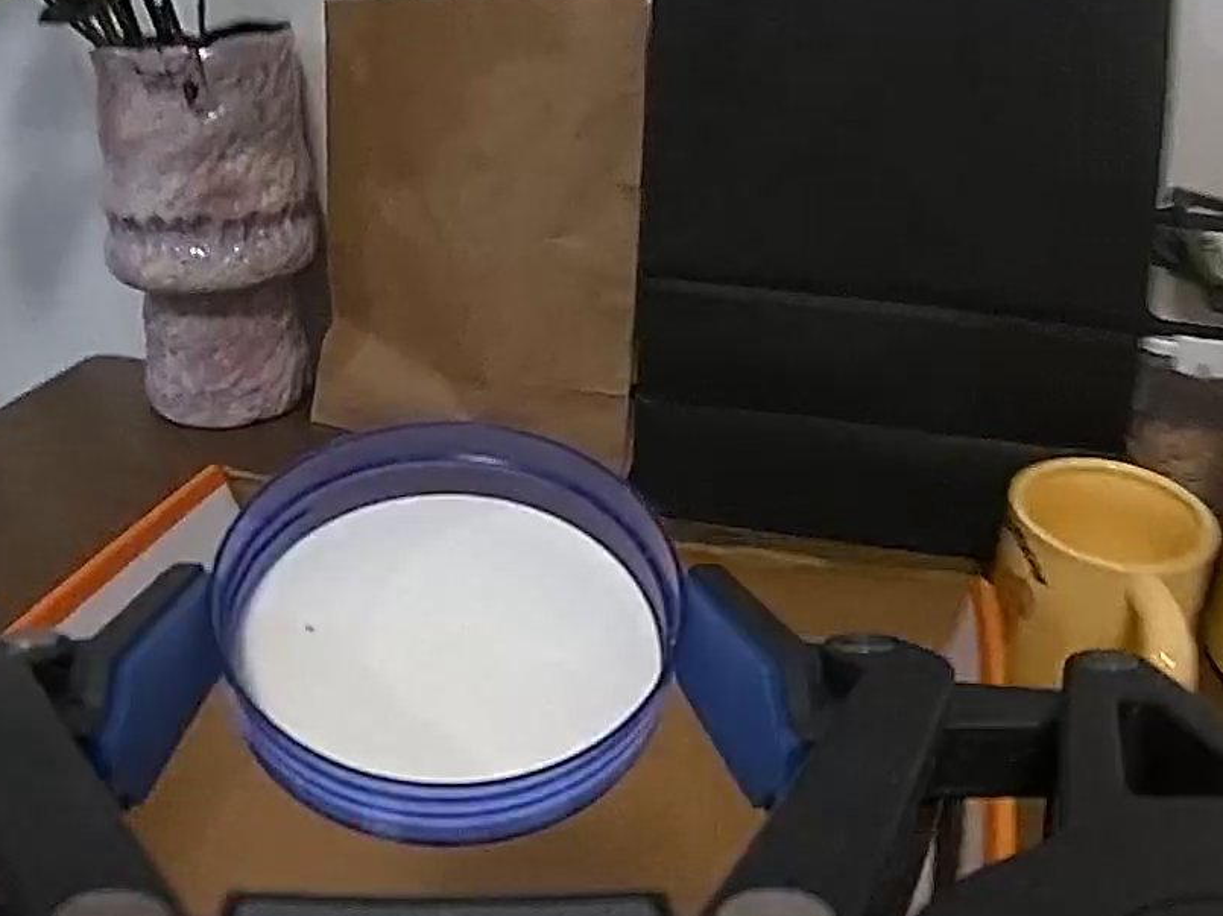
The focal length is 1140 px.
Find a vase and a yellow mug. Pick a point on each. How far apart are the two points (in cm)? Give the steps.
Vase: at (204, 140), depth ≈ 62.4 cm
Yellow mug: at (1082, 565), depth ≈ 38.2 cm
Difference across the image ≈ 43.1 cm
Depth difference = 62.4 - 38.2 = 24.2 cm
Straight-line distance = √(difference across the image² + depth difference²) = √(43.1² + 24.2²) = 49.4 cm
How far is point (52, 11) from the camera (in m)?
0.62
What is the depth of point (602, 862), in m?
0.35
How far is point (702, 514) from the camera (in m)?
0.58
